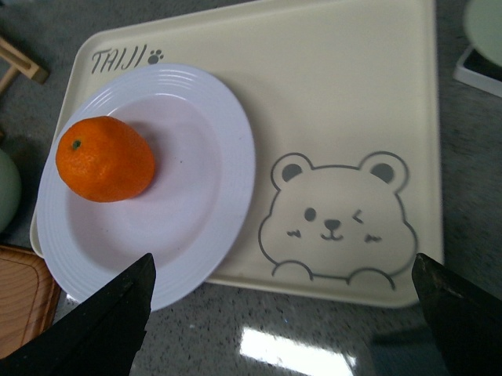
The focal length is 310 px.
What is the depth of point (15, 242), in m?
0.347
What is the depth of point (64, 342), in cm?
6.3
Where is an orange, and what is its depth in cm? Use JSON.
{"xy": [105, 162], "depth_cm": 23.9}
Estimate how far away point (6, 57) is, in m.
0.379
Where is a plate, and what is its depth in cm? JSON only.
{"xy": [185, 221], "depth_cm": 26.8}
